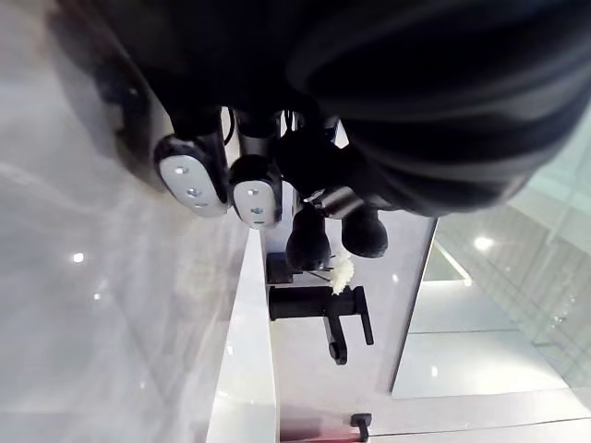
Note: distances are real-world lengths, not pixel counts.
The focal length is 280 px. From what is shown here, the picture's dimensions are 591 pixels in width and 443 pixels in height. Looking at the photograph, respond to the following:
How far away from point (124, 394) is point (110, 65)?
0.087 m

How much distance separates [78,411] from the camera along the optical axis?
65 millimetres

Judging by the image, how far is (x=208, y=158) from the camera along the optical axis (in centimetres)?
8.6

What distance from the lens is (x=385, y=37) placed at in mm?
46

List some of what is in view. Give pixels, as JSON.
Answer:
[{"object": "black tap", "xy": [319, 305]}]

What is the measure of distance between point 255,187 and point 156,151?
31 millimetres

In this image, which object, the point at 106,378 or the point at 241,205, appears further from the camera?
the point at 241,205

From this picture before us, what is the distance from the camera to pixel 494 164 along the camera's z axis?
5.2 centimetres

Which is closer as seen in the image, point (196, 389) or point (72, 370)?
point (72, 370)

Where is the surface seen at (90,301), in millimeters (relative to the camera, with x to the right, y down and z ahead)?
(-46, 15, 61)

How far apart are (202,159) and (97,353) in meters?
0.058

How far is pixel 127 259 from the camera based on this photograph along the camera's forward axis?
0.074 metres

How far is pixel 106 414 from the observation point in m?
0.075

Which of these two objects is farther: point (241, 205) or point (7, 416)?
point (241, 205)

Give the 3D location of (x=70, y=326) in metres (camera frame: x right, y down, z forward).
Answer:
(-0.049, 0.020, 0.059)

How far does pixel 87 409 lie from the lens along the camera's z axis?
0.068 m

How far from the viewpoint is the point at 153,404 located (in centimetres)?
9.9
